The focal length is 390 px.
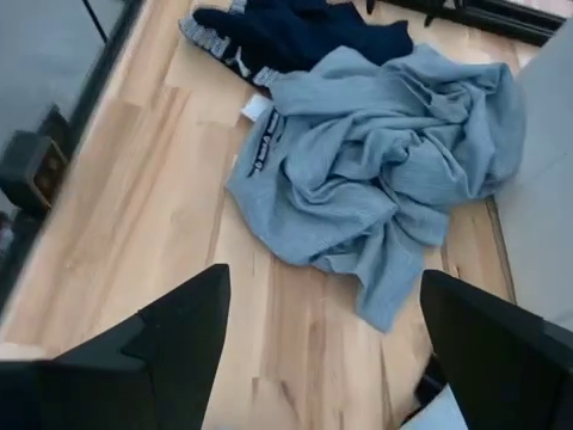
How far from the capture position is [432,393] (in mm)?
315

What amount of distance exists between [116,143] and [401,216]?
28.3 cm

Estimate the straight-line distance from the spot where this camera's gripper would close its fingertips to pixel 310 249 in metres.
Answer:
0.229

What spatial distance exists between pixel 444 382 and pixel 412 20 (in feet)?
1.703

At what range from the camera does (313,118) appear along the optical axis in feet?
1.260

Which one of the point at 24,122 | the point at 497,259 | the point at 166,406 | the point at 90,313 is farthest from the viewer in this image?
the point at 24,122

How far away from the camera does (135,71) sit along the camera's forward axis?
421 mm

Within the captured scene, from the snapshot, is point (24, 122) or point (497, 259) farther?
point (24, 122)

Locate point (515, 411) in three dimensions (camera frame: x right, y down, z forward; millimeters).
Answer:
(42, 36, 69)

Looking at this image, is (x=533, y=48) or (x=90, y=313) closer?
(x=90, y=313)

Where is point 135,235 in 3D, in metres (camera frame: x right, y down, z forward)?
(-0.129, 0.018, 0.332)

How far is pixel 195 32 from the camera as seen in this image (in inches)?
17.26

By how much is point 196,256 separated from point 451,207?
11.00 inches

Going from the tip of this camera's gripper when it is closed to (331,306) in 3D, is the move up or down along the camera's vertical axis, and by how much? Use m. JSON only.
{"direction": "down", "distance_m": 0.061}

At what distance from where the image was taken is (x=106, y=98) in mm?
395

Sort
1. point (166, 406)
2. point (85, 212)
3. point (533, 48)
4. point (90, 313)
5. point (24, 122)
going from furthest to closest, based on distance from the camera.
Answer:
point (24, 122)
point (533, 48)
point (85, 212)
point (90, 313)
point (166, 406)

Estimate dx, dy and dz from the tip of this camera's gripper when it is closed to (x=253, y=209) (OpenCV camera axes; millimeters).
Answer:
(-41, -24, 237)

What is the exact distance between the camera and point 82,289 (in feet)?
0.987

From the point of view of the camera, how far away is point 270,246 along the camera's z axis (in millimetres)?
341

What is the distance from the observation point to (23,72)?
1.287m

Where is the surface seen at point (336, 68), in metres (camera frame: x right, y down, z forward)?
(0.055, -0.163, 0.431)

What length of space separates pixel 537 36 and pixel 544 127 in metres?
0.359

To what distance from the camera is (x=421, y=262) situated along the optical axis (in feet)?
1.203

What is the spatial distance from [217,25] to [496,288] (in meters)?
0.407

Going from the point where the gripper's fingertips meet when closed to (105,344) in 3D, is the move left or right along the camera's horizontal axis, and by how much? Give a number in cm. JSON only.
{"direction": "left", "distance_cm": 4.1}

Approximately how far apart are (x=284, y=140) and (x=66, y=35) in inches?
55.86

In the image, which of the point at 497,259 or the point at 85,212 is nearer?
the point at 85,212
